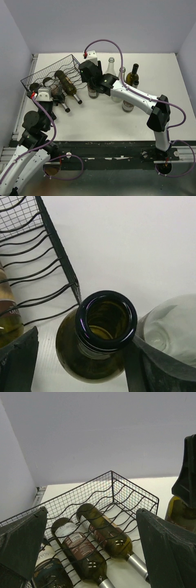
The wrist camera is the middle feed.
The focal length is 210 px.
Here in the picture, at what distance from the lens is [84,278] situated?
41.2 cm

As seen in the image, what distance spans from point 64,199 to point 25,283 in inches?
8.16

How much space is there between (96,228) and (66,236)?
0.07m

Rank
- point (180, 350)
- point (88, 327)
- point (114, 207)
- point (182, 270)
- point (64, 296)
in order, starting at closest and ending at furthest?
point (88, 327) → point (180, 350) → point (64, 296) → point (182, 270) → point (114, 207)

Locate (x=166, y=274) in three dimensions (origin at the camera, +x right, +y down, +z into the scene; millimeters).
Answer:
(134, -37, 425)

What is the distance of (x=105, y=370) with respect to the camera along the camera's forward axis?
17.3 centimetres

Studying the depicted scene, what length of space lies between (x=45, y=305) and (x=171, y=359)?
0.32m

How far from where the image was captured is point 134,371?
4.45 inches

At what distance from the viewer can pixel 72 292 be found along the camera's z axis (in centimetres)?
40.0

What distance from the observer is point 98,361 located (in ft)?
0.55

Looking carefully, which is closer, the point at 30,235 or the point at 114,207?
the point at 30,235

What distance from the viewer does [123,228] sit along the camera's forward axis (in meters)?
0.45

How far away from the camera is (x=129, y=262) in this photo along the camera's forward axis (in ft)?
1.41

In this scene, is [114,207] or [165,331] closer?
[165,331]

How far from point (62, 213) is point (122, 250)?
0.505 ft

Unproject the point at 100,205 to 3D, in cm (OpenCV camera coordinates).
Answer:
(0.6, -19.0, 46.9)

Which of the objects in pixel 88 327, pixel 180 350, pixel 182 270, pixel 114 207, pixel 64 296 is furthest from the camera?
pixel 114 207

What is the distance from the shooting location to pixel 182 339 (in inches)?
8.58

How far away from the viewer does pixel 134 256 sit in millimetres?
434

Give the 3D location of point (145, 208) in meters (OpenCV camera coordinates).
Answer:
(0.103, -0.185, 0.474)

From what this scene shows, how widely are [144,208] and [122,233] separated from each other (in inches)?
3.19

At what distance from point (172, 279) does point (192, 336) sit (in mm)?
234
